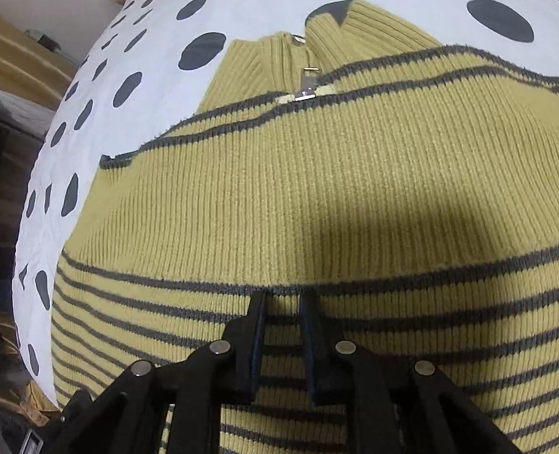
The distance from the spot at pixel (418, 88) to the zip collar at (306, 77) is 0.069 m.
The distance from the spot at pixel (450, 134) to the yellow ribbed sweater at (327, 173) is 0.066 m.
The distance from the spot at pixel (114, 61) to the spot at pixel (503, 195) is 0.590 m.
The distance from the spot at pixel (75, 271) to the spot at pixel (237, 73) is 0.238 m.
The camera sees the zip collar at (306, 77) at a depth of 0.142 m.
